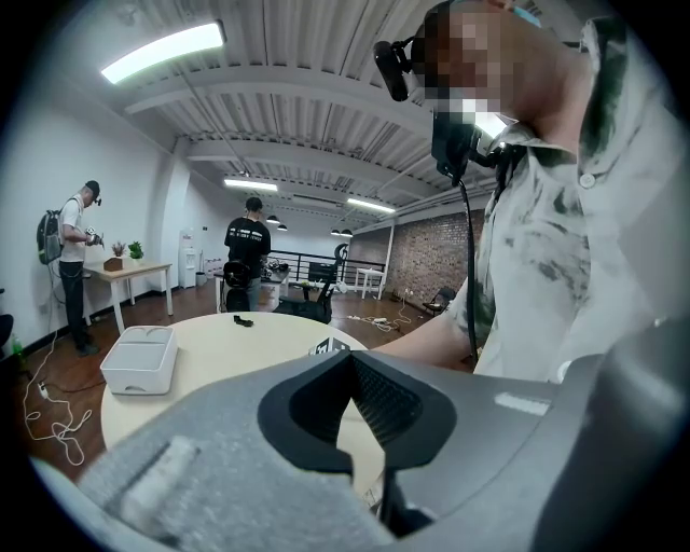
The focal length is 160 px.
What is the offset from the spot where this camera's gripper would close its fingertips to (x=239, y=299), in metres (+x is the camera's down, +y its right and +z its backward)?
(0.164, -0.955, -1.180)

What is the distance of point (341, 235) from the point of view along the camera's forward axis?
501.1cm

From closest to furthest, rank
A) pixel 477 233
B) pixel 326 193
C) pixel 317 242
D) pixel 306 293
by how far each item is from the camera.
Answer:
pixel 306 293 < pixel 477 233 < pixel 326 193 < pixel 317 242

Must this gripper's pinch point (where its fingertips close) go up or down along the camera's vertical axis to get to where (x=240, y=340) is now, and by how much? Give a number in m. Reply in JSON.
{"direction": "down", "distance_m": 0.224}

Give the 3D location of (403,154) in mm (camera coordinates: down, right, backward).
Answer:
(-1999, 950, -2262)

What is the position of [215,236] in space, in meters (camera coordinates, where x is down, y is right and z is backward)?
(-1.049, -3.602, -3.697)

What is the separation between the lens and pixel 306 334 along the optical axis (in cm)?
77.1

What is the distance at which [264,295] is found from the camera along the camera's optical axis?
129.75 inches

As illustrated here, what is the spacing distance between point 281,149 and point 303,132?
538mm

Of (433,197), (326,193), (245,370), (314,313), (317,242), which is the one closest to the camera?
(245,370)

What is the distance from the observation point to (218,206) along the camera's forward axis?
11.811ft

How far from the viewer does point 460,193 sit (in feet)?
7.663

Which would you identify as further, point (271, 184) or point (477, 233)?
point (271, 184)

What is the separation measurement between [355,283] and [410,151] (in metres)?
3.598

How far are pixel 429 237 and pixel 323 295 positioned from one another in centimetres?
325.1

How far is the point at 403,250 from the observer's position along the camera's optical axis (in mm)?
4643

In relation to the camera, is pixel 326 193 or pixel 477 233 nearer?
pixel 477 233

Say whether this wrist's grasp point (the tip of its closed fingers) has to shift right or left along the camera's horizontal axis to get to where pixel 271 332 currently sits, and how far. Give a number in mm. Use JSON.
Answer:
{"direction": "left", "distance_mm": 369}

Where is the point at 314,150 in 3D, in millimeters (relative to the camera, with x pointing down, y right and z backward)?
(-2180, -563, -2414)

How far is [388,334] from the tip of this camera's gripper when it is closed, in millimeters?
2573

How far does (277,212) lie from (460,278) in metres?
4.997

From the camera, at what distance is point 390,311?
3.549m

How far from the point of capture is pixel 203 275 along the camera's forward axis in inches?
116.80

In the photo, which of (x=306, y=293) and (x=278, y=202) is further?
(x=278, y=202)

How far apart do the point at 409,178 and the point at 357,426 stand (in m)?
3.740

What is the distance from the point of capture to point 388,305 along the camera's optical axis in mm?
3968

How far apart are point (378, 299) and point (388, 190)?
289.0 cm
